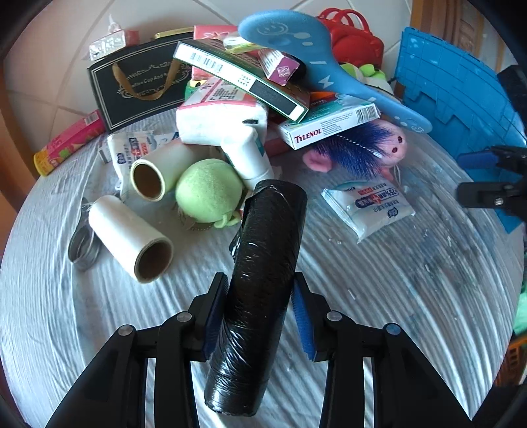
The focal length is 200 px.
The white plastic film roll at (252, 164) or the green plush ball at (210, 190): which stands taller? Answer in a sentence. The white plastic film roll is taller.
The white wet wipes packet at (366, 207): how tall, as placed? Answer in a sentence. I'd say 0.8in.
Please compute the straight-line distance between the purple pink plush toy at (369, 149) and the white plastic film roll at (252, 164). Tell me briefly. 5.2in
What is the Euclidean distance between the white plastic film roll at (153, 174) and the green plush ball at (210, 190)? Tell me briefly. Around 2.7in, point to point.
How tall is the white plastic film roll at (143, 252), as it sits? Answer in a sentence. I'd say 1.8in.
